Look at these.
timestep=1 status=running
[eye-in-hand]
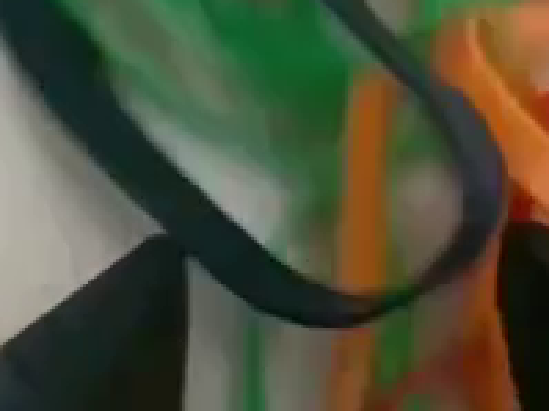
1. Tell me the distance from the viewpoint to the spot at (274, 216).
4.7 inches
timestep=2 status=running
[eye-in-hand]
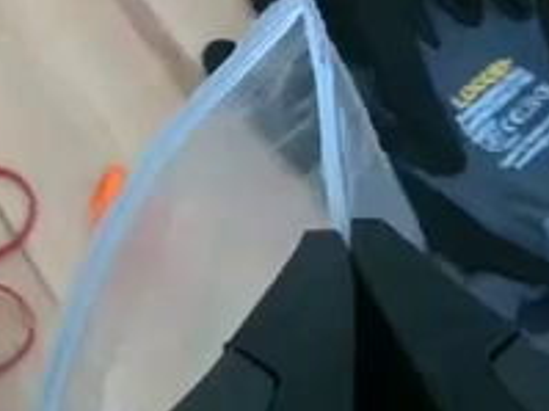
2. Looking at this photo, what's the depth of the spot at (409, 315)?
3.1 inches
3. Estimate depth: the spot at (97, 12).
14.1 inches
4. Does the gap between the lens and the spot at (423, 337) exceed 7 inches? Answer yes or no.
No
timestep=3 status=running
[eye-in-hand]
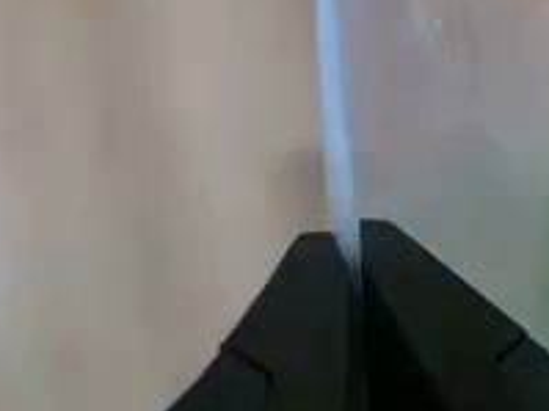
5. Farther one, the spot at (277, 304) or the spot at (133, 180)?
The spot at (133, 180)
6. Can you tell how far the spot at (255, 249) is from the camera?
11.7 inches
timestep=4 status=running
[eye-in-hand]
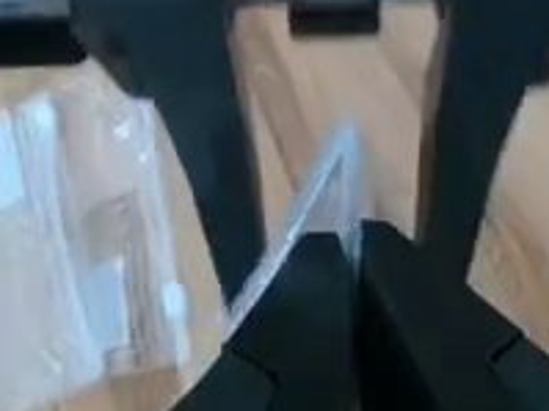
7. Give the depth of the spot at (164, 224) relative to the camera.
15.9 inches
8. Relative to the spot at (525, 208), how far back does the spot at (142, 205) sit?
2.4 inches
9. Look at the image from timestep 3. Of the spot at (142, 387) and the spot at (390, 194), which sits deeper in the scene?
The spot at (142, 387)
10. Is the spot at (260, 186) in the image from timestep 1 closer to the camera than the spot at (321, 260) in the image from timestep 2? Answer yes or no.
No
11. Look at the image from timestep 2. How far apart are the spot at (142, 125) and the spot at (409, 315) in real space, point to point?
10.7 inches
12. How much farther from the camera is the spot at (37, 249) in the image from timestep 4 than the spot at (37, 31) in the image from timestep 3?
3.6 inches
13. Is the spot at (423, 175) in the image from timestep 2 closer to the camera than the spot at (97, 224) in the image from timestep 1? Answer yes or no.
No
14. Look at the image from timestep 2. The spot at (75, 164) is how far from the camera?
13.0 inches
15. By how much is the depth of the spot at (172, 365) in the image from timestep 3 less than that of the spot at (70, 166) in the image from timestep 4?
4.8 inches
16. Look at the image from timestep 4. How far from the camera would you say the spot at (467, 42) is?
6.4 inches
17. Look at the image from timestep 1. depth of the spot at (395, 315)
4.5 inches
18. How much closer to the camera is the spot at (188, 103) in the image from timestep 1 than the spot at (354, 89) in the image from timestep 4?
11.2 inches
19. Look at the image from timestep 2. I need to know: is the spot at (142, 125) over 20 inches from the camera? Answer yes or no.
No
